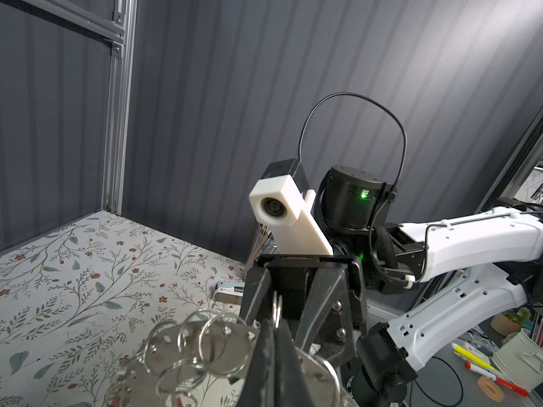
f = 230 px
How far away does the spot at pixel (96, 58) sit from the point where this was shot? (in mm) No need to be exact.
554 millimeters
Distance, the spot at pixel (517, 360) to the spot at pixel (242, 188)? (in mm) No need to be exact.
856 millimeters
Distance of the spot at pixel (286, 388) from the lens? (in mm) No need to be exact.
62 millimeters
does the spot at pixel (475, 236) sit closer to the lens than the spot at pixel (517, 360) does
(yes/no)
yes
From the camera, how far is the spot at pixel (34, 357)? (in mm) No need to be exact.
340 millimeters
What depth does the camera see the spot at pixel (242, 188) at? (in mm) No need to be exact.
672 millimeters
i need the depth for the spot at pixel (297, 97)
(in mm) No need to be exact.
578 millimeters
